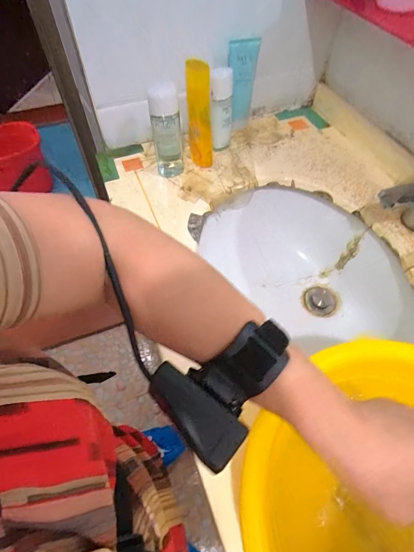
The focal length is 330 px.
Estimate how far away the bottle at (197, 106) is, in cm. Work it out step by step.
Opposite edges: (197, 59), (200, 167)
Physical span ≈ 19.2 cm
Span in the image = √((200 − 197)² + (167 − 59)²) = 108 px
Depth = focal length × physical span ÷ span in the image = 330 × 19.2 ÷ 108 = 58.7 cm
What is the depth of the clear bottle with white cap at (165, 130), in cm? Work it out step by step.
Opposite edges: (160, 82), (173, 177)
Physical span ≈ 16.7 cm
Span in the image = √((173 − 160)² + (177 − 82)²) = 96 px
Depth = focal length × physical span ÷ span in the image = 330 × 16.7 ÷ 96 = 57.4 cm
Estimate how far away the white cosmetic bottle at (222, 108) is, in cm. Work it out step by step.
Opposite edges: (221, 67), (221, 150)
Physical span ≈ 15.4 cm
Span in the image = 150 − 67 = 83 px
Depth = focal length × physical span ÷ span in the image = 330 × 15.4 ÷ 83 = 61.2 cm
